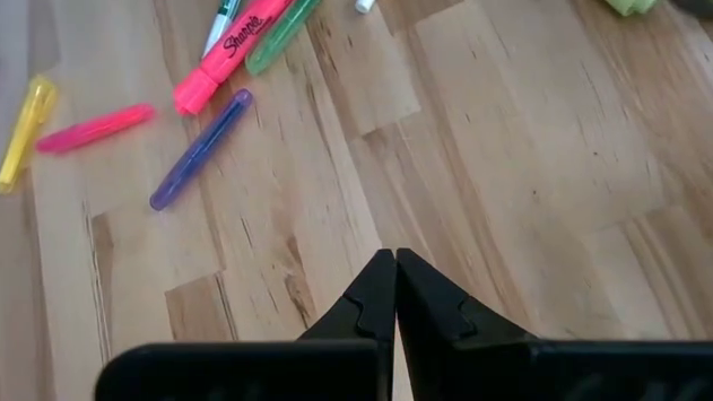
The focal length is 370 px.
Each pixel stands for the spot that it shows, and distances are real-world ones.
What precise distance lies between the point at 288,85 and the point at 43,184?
0.190 m

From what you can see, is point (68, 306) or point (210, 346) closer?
point (210, 346)

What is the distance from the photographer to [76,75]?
0.871 ft

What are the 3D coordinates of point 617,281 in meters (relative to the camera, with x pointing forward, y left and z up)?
(0.157, -0.115, -0.036)

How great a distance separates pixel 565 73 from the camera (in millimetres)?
178

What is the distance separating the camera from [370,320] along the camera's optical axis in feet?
0.209

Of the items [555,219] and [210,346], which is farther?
[555,219]

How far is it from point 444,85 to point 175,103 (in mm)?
170

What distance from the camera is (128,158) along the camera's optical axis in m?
0.240

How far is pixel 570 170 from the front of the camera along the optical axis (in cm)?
17.0

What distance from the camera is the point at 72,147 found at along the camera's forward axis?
0.253 m

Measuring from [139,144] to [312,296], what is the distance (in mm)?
154

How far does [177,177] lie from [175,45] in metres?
0.094

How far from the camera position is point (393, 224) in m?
0.188

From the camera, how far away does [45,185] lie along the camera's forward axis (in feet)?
0.834

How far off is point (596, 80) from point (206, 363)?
0.204 m

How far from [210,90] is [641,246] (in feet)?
0.781

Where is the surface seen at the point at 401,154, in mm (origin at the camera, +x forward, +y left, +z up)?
(193, -24, 24)

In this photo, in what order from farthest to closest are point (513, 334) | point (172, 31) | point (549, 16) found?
point (172, 31) → point (549, 16) → point (513, 334)

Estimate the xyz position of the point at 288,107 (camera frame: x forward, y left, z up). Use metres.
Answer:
(0.215, 0.040, 0.054)

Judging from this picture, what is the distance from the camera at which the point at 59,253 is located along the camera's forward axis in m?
0.241

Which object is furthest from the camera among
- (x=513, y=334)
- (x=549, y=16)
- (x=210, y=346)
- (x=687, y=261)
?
(x=549, y=16)

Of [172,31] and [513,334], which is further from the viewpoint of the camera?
[172,31]
